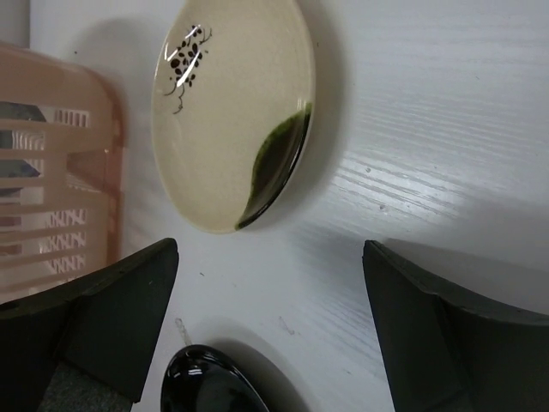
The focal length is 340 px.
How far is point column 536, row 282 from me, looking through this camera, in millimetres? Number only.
112
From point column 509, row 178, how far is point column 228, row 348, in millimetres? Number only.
194
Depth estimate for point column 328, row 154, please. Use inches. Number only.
6.6
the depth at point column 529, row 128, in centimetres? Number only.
11.1
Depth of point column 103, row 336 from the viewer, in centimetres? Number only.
8.8
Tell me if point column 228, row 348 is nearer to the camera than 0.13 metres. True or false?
false
